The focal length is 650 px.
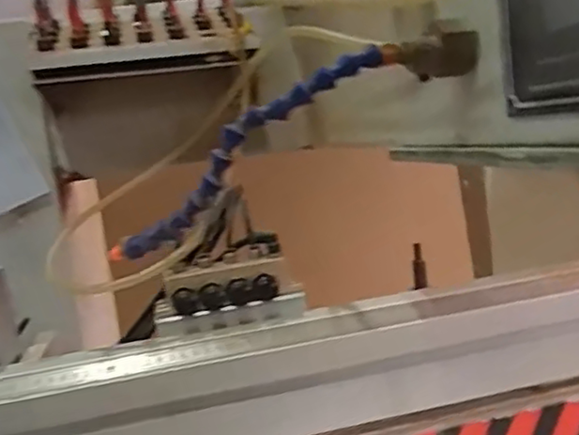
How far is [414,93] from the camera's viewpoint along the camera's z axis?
517 millimetres

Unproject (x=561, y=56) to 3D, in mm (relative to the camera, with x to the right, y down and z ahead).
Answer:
(129, -76, 306)

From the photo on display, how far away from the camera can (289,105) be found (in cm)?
40.4

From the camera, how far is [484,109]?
1.337 ft

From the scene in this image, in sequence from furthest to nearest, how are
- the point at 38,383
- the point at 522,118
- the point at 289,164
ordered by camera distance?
the point at 289,164
the point at 38,383
the point at 522,118

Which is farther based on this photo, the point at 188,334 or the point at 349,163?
the point at 349,163

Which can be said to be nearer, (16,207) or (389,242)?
(16,207)

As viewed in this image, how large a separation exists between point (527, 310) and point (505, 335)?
3.3cm

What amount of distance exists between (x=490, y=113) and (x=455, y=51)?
0.045 meters

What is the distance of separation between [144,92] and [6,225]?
0.773 ft

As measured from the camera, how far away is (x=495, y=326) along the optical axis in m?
0.606

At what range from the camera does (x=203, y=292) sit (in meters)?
0.589

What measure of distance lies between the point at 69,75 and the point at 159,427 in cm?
37.5

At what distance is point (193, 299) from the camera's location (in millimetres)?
592

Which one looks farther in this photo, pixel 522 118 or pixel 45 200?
pixel 45 200

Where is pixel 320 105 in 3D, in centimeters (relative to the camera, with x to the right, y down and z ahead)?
(3.4, -12.2, 71.1)

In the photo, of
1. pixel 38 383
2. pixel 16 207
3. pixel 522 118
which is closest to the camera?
pixel 522 118

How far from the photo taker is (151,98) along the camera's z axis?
84.7 centimetres

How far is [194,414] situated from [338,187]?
1.485 feet

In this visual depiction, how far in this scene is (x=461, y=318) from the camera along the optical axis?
1.976 feet

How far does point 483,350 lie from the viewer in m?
0.604

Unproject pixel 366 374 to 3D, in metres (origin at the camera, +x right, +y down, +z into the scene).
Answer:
(0.069, 0.140, 0.583)

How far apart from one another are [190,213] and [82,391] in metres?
0.216
